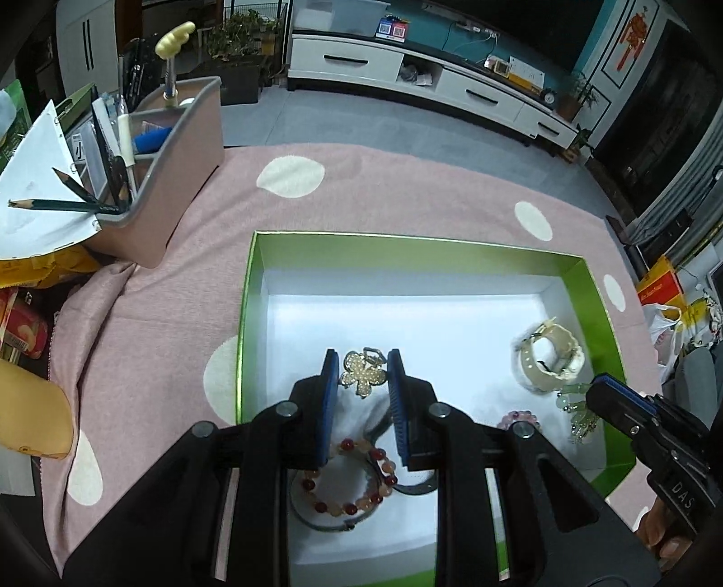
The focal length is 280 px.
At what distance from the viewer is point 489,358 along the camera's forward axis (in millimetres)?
209

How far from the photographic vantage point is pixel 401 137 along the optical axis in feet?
3.872

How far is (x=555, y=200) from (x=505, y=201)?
14.1cm

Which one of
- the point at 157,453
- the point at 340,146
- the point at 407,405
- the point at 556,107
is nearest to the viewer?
the point at 407,405

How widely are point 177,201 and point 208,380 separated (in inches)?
6.24

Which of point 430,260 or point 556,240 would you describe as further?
point 556,240

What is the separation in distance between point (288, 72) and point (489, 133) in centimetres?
129.3

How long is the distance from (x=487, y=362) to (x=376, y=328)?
99 mm

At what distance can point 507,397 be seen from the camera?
0.194 meters

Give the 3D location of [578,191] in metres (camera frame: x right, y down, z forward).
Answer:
(1.617, -0.708, 1.507)

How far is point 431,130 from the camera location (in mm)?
1296

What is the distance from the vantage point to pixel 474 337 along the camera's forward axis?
0.708 feet

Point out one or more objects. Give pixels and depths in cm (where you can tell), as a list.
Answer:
- gold flower-shaped clip (364, 373): 12.5 cm
- green-walled box (258, 271)
- pink desk organizer (181, 181): 19.7 cm

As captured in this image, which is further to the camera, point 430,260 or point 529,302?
point 529,302

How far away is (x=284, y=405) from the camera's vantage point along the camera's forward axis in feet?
0.264

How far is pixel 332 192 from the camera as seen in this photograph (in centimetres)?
26.7

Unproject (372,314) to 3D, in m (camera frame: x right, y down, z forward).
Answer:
(0.008, 0.021, 0.207)

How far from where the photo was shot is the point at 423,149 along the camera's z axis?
1172 mm
